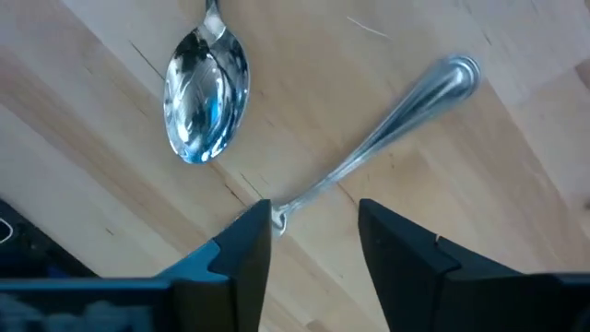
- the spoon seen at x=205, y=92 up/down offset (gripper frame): 0.038 m up
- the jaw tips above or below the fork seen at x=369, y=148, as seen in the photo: Below
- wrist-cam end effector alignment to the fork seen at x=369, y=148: 0.030 m right / 0.007 m up
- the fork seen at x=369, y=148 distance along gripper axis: 0.060 m
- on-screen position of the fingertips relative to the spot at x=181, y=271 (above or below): Above
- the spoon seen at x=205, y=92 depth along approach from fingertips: 0.048 m
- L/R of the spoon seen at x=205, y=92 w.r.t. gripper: Left
